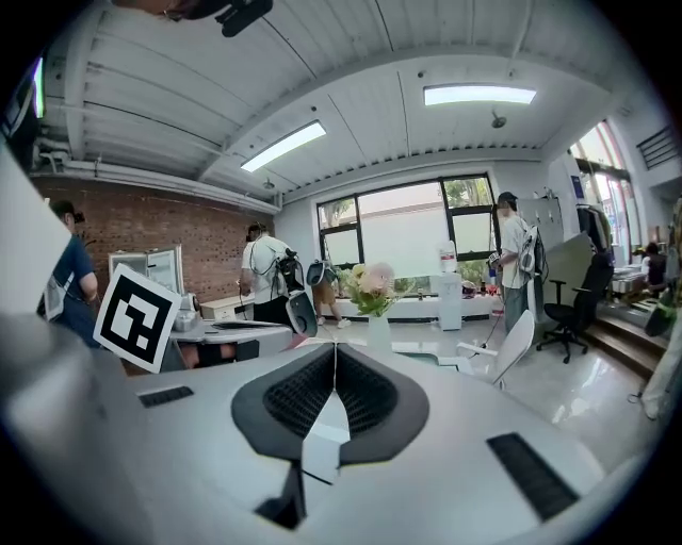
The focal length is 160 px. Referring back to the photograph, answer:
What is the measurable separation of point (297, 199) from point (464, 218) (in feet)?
11.369

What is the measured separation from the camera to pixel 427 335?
210.6cm

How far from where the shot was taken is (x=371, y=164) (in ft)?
8.669

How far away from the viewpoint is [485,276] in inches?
94.56

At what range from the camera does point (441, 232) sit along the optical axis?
8.736 ft

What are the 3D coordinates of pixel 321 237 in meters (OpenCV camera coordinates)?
(-0.421, -0.703, 3.610)

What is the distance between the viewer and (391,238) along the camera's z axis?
9.982 ft

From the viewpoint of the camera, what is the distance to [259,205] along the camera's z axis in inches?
121.39

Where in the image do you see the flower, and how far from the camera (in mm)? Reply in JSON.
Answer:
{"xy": [373, 290], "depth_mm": 406}

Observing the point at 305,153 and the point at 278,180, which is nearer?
the point at 305,153

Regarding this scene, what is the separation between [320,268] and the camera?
2741 millimetres

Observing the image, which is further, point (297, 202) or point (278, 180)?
point (297, 202)

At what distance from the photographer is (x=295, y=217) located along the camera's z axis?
353.2 centimetres

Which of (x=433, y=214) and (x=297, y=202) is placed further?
(x=297, y=202)

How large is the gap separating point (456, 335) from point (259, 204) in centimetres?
419.4

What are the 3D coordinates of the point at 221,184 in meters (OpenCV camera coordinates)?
(-2.312, -1.642, 2.517)

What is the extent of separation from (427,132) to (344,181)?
1.676 meters

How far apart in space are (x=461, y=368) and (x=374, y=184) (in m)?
3.169
